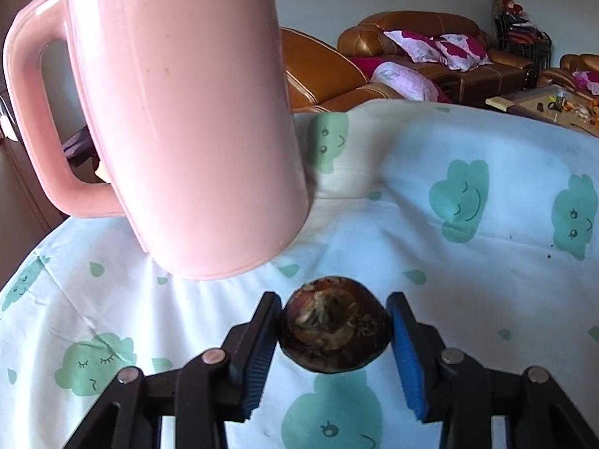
estimated width of the dark brown fruit at (334,330) ... 3.7 cm.
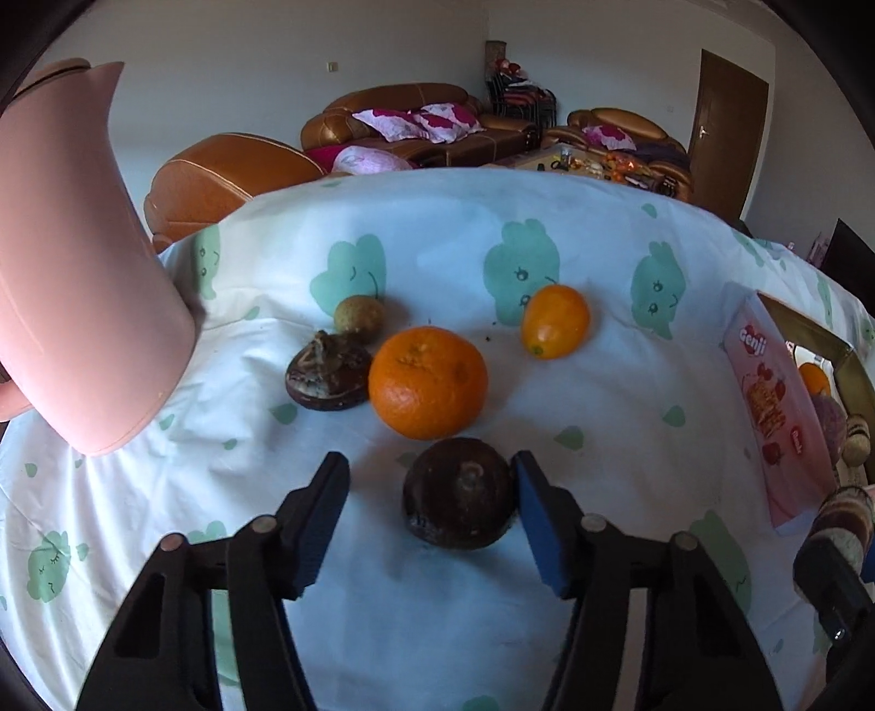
estimated width of the small greenish-brown fruit at (360,315) ... 2.5 cm.
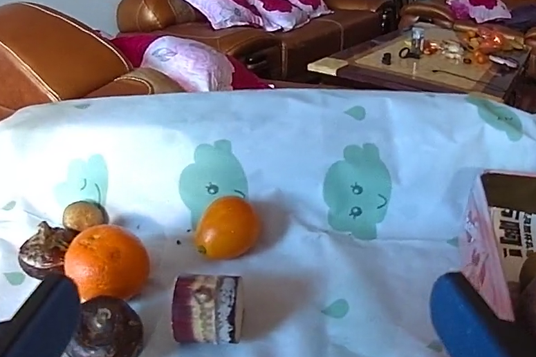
estimated width of the small orange fruit at (228,228) ... 4.0 cm.
